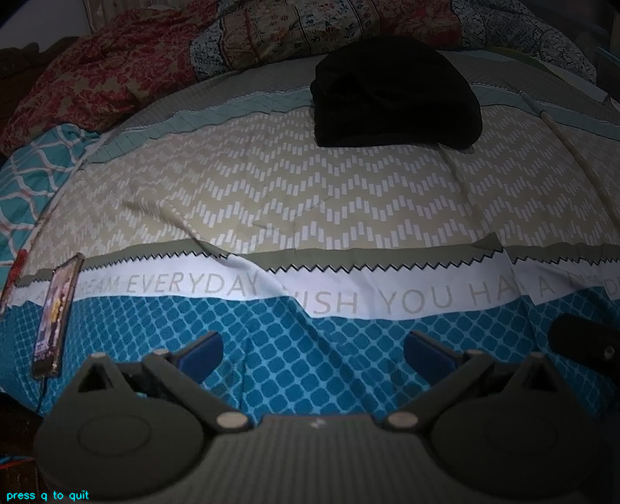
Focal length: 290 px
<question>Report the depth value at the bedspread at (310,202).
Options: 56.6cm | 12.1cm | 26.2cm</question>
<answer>26.2cm</answer>
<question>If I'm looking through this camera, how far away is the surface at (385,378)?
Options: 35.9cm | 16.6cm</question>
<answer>16.6cm</answer>
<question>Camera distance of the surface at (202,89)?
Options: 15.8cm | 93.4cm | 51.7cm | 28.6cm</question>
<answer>51.7cm</answer>
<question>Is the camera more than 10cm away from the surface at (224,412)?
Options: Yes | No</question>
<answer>No</answer>
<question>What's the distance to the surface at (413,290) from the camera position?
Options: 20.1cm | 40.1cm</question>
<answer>20.1cm</answer>
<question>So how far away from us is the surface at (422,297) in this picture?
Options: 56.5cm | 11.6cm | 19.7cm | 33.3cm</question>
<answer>19.7cm</answer>
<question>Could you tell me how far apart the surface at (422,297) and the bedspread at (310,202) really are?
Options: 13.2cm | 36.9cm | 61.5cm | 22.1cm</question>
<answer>13.2cm</answer>
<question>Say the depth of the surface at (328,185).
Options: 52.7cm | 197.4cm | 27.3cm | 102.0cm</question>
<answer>27.3cm</answer>
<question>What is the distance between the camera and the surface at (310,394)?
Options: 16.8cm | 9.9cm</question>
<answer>16.8cm</answer>
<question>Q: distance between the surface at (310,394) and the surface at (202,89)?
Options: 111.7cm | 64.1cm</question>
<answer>64.1cm</answer>
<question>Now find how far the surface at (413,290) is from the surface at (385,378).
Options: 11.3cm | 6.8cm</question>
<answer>6.8cm</answer>
